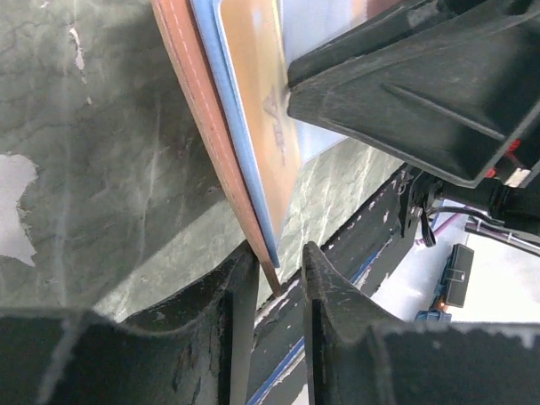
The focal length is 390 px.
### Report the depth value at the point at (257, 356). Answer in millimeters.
Approx. 239 mm

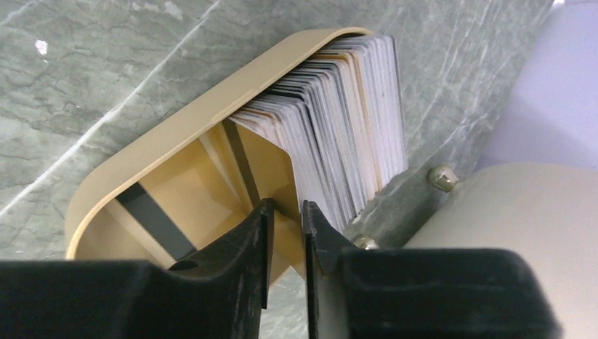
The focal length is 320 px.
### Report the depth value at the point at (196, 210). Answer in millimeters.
Approx. 179 mm

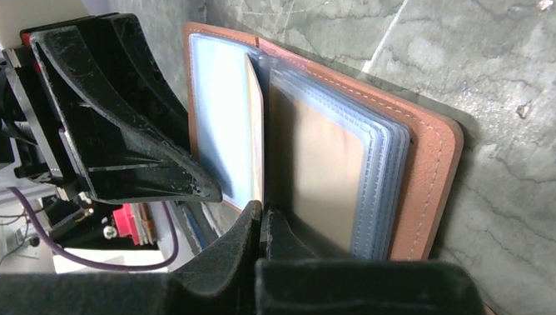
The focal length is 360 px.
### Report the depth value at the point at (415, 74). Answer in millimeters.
Approx. 88 mm

